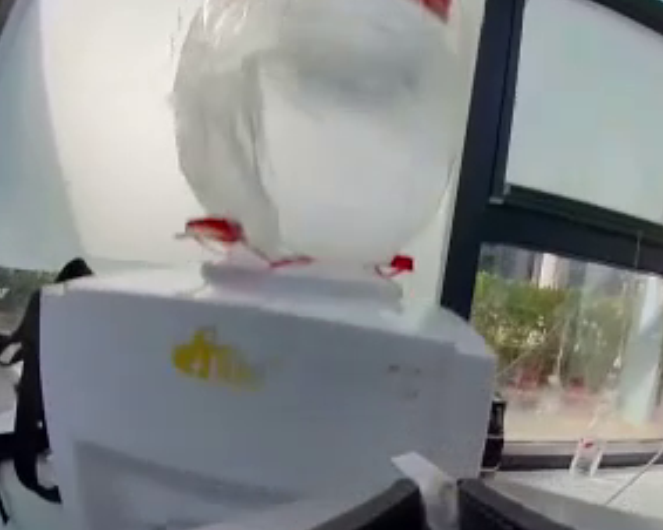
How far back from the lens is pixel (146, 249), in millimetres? approx. 986 mm
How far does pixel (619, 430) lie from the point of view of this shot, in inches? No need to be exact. approx. 31 in
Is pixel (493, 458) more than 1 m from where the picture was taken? no
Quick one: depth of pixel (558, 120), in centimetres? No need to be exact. approx. 83 cm
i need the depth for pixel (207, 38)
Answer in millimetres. approx. 220 mm
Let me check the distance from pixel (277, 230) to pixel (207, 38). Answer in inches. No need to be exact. approx. 5 in
